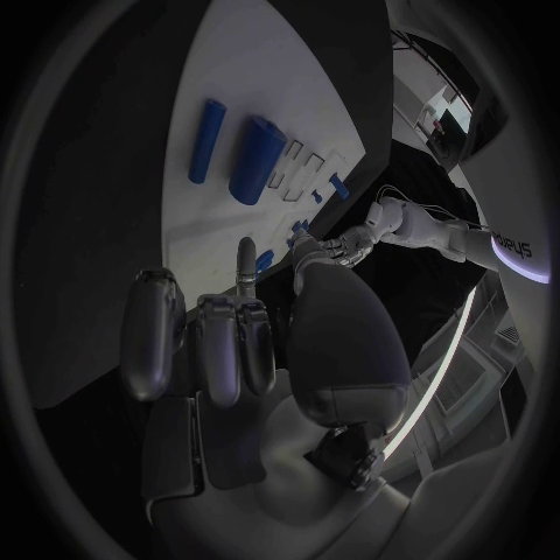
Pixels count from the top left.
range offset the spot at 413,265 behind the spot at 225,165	80.1 cm
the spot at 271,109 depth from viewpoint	10.4 cm
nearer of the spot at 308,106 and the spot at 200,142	The spot at 200,142
